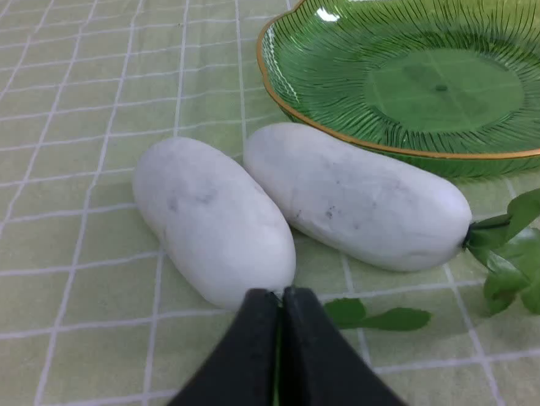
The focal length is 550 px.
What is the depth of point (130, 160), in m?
0.36
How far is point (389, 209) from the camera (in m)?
0.23
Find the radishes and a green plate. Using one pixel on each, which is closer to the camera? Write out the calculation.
Radishes: at (213, 218), depth ≈ 23.9 cm
Green plate: at (455, 63), depth ≈ 40.1 cm
Depths: 23.9 < 40.1
Closer: radishes
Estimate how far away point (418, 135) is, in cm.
34.4
